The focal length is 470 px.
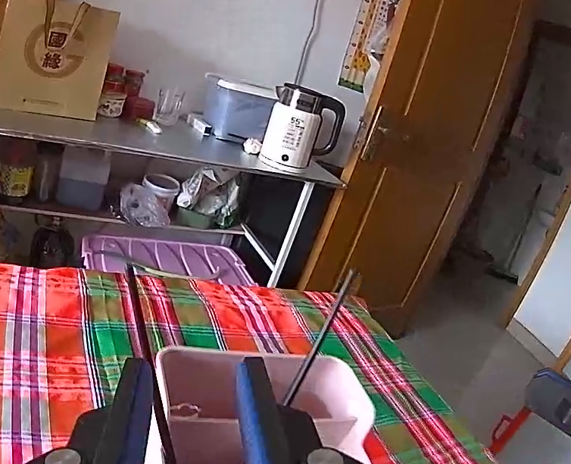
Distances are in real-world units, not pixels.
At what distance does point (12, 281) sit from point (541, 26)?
3.525 m

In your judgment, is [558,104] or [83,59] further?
[558,104]

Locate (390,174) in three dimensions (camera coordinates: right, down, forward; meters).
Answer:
(0.362, -0.194, 1.559)

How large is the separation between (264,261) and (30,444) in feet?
4.192

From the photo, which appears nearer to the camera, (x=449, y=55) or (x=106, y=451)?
(x=106, y=451)

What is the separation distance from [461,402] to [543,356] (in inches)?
42.24

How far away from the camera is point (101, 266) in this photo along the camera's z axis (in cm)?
127.9

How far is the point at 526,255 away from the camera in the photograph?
3782 millimetres

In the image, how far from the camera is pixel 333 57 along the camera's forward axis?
5.734 feet

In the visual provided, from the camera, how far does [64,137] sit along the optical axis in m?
0.999

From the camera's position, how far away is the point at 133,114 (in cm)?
136.9

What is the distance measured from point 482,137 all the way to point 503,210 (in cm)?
211.6

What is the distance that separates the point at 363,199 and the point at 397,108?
1.068 ft

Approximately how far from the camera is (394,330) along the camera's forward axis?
2131 mm

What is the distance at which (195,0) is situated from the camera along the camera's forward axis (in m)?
1.409

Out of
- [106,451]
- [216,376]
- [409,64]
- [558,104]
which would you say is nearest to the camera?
[106,451]

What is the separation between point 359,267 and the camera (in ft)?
5.637

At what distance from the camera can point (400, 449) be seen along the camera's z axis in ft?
1.551

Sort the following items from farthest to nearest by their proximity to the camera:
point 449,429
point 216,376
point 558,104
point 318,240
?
point 558,104
point 318,240
point 449,429
point 216,376

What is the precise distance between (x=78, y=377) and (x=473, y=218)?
3.487 m

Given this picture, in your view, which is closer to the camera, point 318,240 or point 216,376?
point 216,376

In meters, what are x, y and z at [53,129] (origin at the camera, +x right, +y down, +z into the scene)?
(-0.564, -0.262, 1.030)

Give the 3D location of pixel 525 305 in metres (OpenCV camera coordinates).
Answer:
(1.626, 0.458, 2.800)
